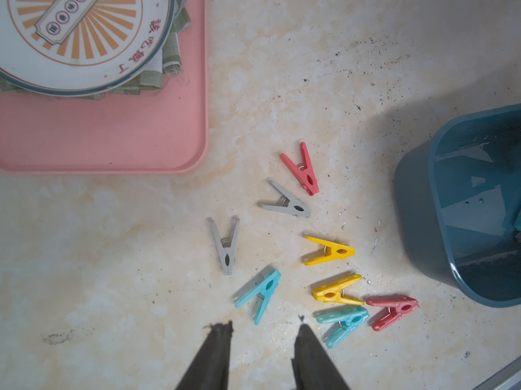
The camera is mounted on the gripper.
Is the target, the grey clothespin seen at (294, 207), left or right of where the fingers are?
Answer:
right
The gripper must shift which way to line up with the red clothespin seen at (304, 175), left or right?
Answer:
right
From the tips of the fingers, how far is it to the teal-blue clothespin seen at (265, 287)? A rough figure will do. Say it as you would aloud.
Answer:
fourteen centimetres
Is the pink tray seen at (144, 133) within a radius of 40 centimetres around the gripper fingertips? True or false?
Answer:
true
